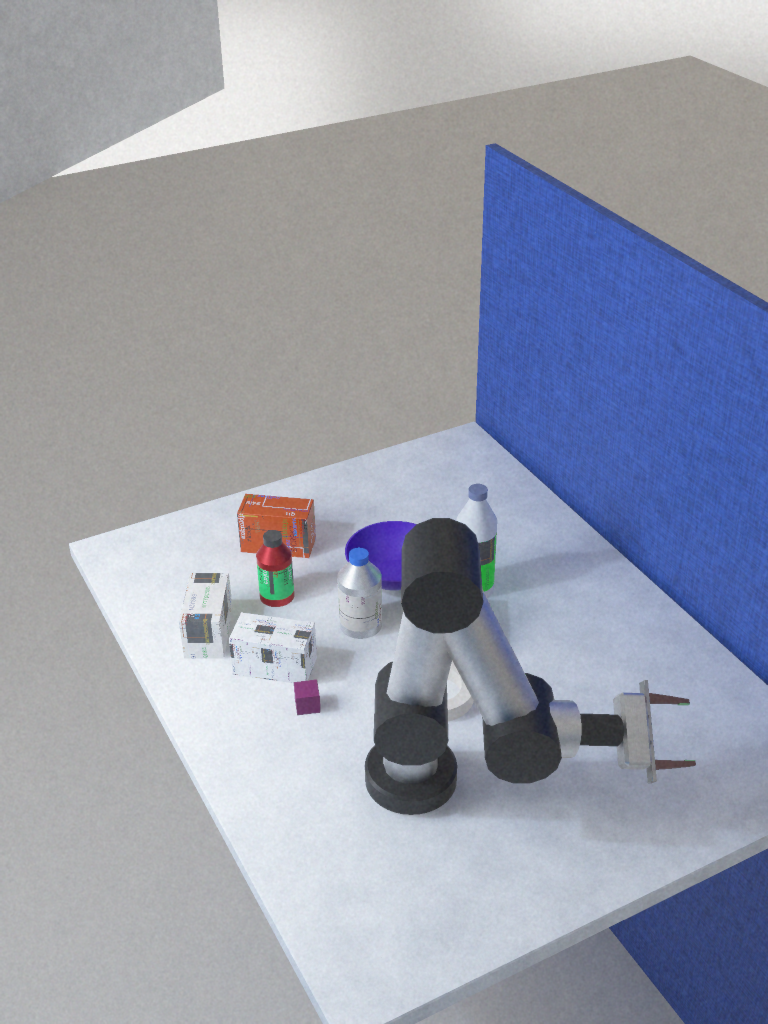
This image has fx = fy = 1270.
measured depth of the box at (273, 648)	6 ft
measured depth of the cube at (307, 697)	6 ft
measured depth of the bottle at (360, 596)	6 ft
measured depth of the surface at (477, 504)	7 ft
measured depth of the surface at (405, 674)	5 ft
measured depth of the surface at (356, 713)	6 ft
